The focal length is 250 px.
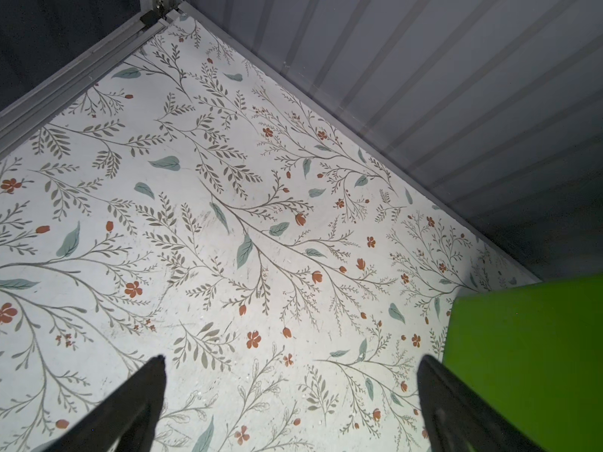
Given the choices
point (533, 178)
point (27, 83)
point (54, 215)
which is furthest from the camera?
point (533, 178)

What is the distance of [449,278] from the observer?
1.418 ft

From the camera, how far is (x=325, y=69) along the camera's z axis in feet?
1.33

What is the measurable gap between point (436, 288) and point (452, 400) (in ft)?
1.25

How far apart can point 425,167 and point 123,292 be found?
0.49 m

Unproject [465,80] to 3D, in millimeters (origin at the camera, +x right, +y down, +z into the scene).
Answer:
(219, -182, 350)

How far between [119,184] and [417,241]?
1.386ft

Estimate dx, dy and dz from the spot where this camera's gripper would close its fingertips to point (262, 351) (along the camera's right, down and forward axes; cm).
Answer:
(-3.7, 7.5, 17.7)

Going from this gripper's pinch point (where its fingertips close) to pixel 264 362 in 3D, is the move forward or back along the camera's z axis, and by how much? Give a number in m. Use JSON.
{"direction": "forward", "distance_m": 0.174}

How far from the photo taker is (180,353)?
237 mm

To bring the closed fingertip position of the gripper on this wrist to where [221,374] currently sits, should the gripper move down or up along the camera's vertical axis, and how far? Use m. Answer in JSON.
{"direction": "down", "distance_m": 0.086}

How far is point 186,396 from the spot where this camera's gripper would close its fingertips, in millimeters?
195

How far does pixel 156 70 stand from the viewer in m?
0.32

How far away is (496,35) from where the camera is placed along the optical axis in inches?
11.98

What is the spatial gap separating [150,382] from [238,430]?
206 millimetres

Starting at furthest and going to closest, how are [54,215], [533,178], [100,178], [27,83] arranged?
[533,178] > [27,83] > [100,178] > [54,215]

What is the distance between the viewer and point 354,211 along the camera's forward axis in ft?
1.27

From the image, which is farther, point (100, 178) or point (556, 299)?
point (556, 299)

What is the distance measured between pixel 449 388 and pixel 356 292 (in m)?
0.27

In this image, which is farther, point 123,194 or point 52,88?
point 52,88

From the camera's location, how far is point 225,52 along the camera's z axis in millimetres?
373

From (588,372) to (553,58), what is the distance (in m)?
0.31

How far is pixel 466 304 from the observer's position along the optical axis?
38.9cm

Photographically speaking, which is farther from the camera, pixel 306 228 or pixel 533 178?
pixel 533 178

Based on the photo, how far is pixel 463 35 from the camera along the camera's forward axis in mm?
315

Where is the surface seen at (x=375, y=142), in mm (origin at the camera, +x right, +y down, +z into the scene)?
(137, -144, 477)

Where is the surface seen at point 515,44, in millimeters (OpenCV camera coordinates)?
(247, -197, 305)
